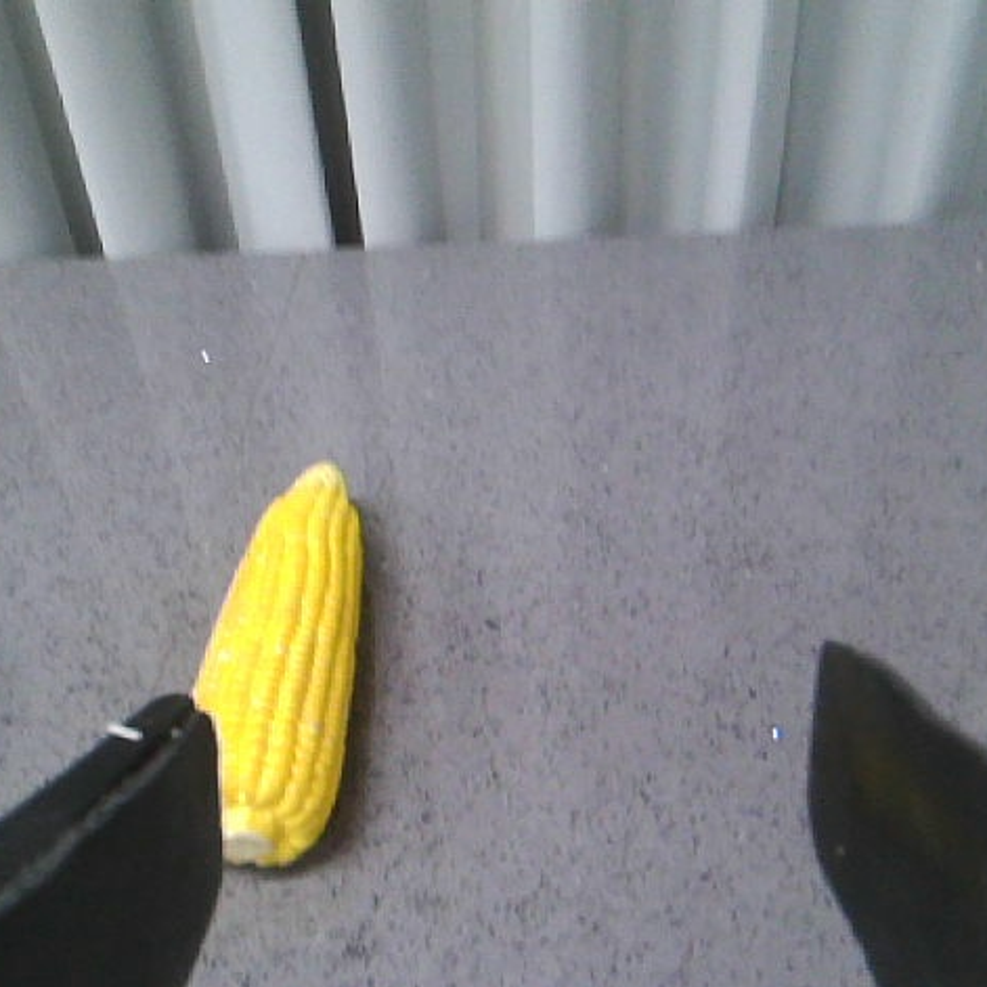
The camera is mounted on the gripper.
1. Where should a text box go to avoid covering the glossy corn, right or left?
Right.
2. In a per-half count of items, which half's total, left or right, does the glossy corn not add to?
Right.
